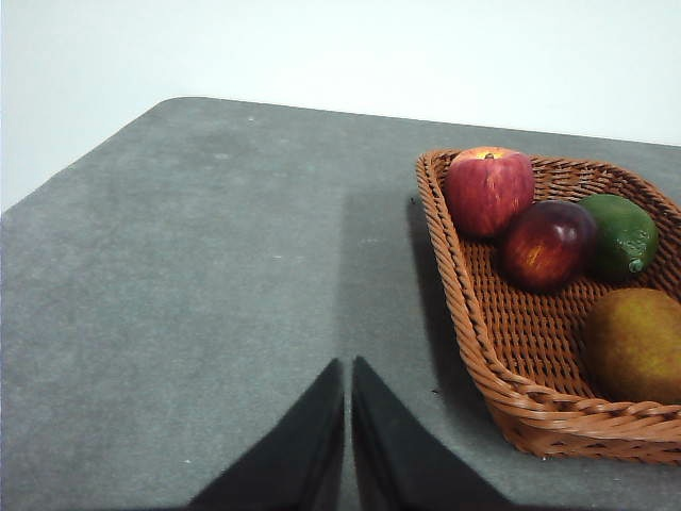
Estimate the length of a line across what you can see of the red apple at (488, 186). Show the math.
True span ≈ 7.1 cm
Edges: (488, 147), (488, 236)
Span in the image = 236 - 147 = 89 px
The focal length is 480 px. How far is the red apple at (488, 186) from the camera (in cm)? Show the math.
Distance = focal length × true span / span in the image = 480 × 7.1 / 89 = 38.3 cm
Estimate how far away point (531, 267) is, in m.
0.327
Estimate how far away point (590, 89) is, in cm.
68.6
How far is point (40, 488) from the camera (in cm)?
20.4
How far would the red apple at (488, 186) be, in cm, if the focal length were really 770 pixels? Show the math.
Distance = focal length × true span / span in the image = 770 × 7.1 / 89 = 61.4 cm
